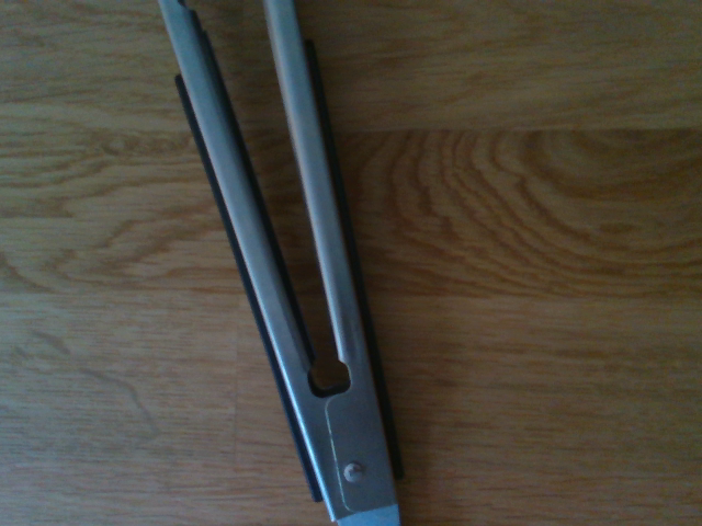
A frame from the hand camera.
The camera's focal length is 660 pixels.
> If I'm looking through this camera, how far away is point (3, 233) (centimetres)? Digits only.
20.0
